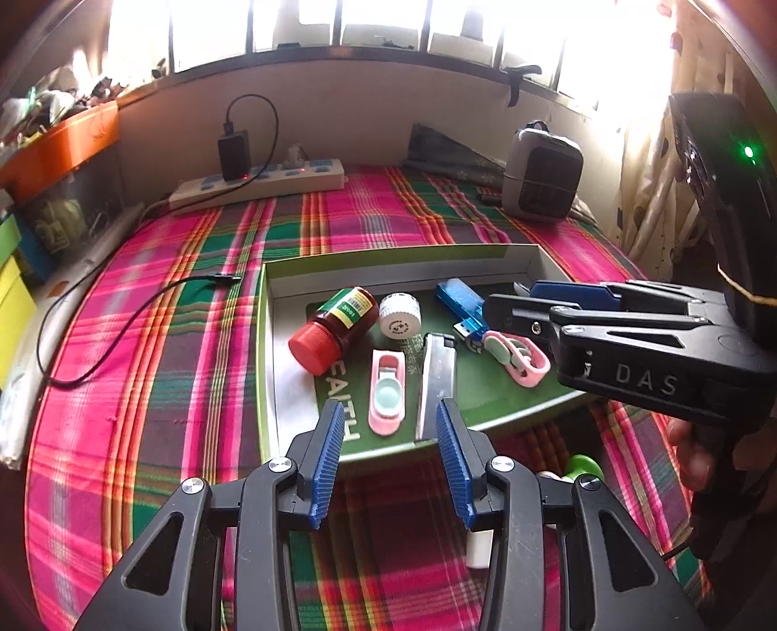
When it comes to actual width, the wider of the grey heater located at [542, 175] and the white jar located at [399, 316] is the grey heater.
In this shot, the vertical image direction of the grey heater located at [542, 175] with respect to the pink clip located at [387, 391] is up.
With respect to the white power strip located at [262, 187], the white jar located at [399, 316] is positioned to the right in the frame.
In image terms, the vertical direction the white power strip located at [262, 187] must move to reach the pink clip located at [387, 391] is down.
